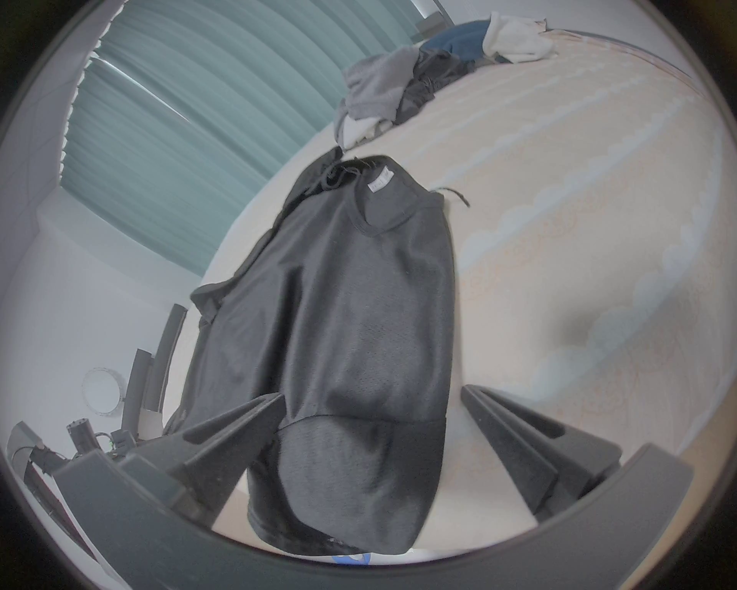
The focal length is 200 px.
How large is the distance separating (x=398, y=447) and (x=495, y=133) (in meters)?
0.250

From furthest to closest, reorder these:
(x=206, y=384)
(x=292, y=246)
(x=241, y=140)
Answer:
(x=241, y=140)
(x=206, y=384)
(x=292, y=246)

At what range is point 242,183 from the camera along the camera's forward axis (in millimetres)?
1366

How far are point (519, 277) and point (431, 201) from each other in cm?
8.0

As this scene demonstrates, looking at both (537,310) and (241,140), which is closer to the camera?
(537,310)

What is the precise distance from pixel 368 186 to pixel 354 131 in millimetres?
183

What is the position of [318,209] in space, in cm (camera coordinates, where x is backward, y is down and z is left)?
(-23.3, -10.7, 6.2)

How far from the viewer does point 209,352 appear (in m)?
0.314

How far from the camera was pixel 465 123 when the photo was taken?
0.541ft

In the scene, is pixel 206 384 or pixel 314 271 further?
pixel 206 384

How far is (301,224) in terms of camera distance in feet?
0.878

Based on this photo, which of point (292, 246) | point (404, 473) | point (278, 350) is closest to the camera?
point (404, 473)

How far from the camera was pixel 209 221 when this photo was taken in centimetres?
155.5

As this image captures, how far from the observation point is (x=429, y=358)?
8.7 centimetres

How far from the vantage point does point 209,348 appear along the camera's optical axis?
12.74 inches

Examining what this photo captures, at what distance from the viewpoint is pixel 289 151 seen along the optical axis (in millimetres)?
1250

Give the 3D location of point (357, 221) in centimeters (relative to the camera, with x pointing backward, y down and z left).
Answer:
(-18.5, -7.1, 1.0)

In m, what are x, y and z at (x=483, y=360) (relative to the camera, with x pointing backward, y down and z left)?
(-0.079, 0.029, -0.052)

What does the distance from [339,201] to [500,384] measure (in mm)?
235

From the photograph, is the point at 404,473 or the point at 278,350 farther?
the point at 278,350

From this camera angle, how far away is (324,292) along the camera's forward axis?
0.533 ft

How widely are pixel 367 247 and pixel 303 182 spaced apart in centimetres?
24.8

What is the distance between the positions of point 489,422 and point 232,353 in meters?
0.293
